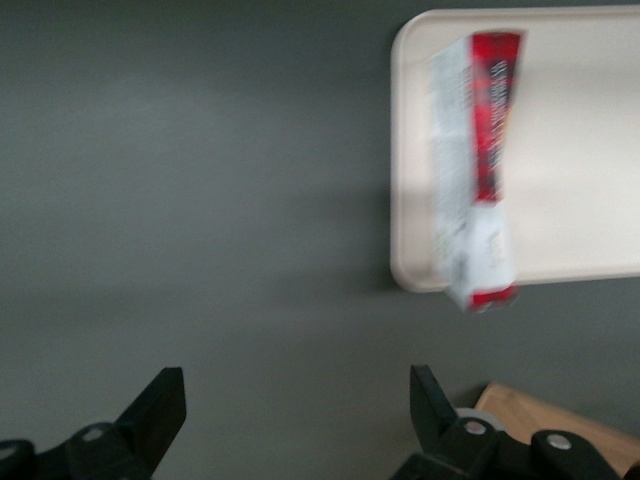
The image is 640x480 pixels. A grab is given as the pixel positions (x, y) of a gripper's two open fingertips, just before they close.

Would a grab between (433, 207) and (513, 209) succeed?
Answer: Yes

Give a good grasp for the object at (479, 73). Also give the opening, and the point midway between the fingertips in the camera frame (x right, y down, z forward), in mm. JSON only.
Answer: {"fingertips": [[431, 171], [509, 177]], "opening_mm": 69, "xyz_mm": [125, -60, 327]}

